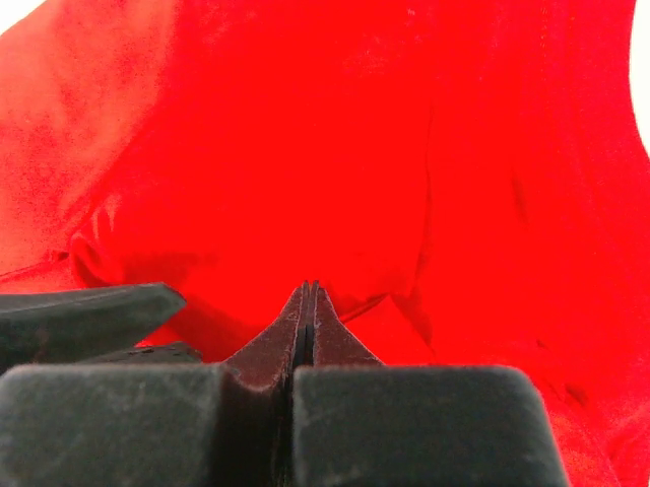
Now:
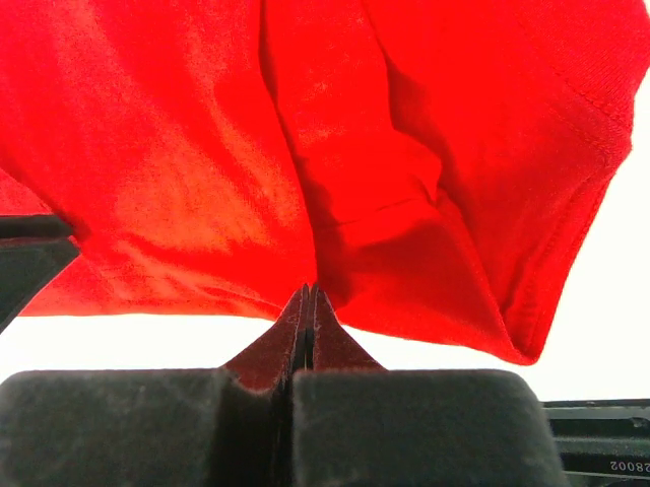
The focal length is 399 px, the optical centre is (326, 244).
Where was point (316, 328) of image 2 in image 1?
on the gripper
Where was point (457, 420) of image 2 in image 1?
on the gripper
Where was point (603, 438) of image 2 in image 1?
out of view
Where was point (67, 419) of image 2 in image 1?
on the gripper
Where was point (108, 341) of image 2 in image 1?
out of view
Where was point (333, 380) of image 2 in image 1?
on the gripper
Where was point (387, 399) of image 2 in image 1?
on the gripper
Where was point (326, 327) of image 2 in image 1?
on the gripper
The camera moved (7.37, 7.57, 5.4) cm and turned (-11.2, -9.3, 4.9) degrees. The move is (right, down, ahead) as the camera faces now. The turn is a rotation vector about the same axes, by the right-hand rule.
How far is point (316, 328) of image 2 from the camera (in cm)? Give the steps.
Same point in image 1: it moves with the camera, so can't triangulate
Estimated depth: about 10.4 cm
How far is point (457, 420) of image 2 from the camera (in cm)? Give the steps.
Same point in image 1: it moves with the camera, so can't triangulate
Estimated depth: about 3.1 cm
